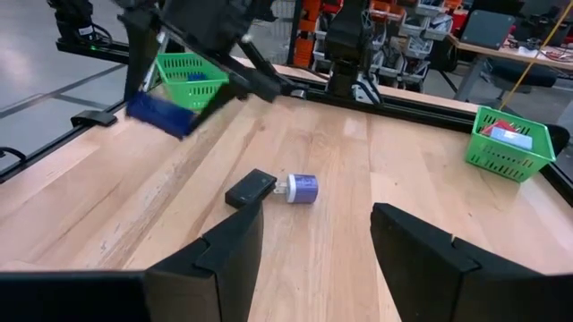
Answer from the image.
the flat black rectangle located at (249, 187) longest dimension (inches) ... 2.5
